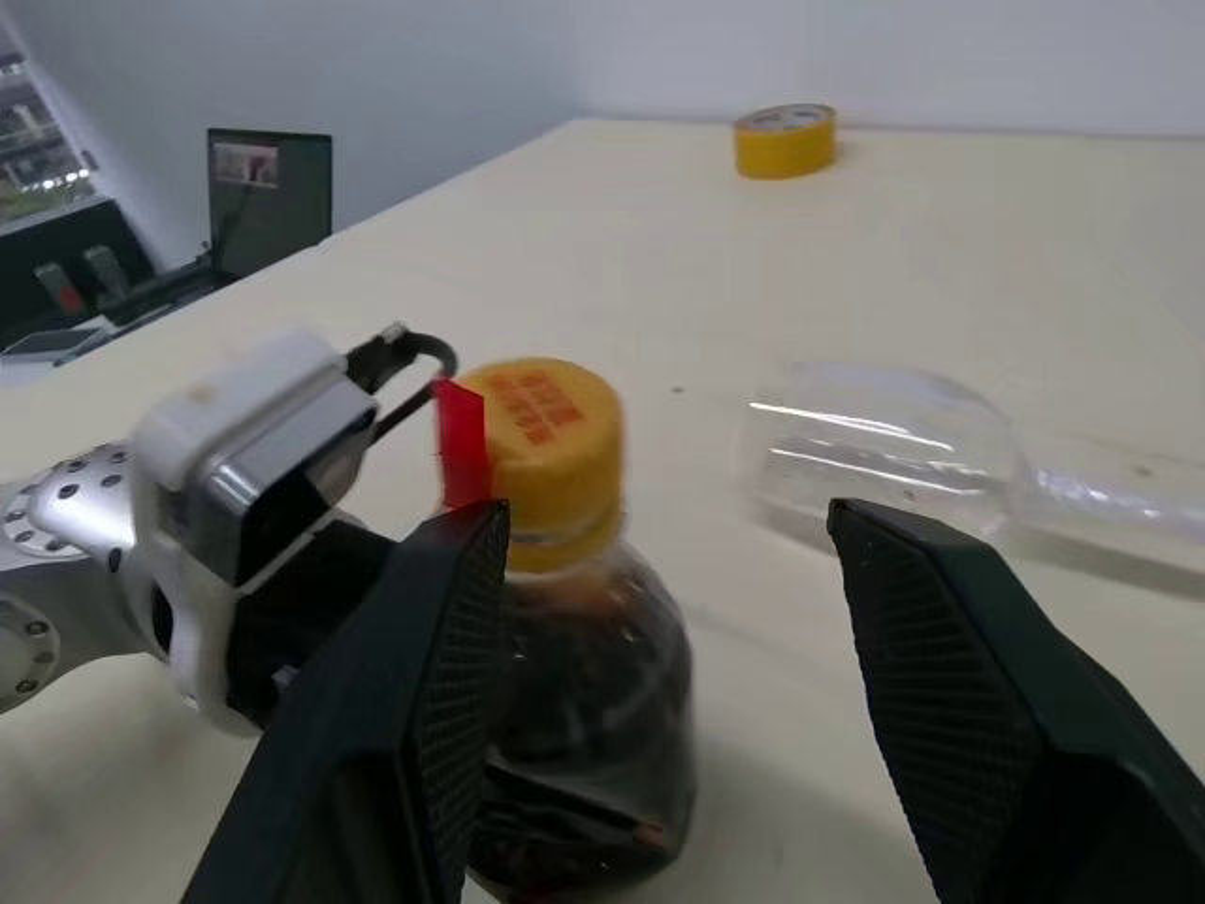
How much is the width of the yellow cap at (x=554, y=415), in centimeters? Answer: 2.1 cm
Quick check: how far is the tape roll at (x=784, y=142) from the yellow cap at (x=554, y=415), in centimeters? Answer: 59.7 cm
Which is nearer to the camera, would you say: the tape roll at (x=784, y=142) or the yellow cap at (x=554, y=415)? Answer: the yellow cap
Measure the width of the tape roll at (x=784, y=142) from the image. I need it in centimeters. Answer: 8.4 cm
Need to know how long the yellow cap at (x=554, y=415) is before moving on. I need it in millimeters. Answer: 34 mm
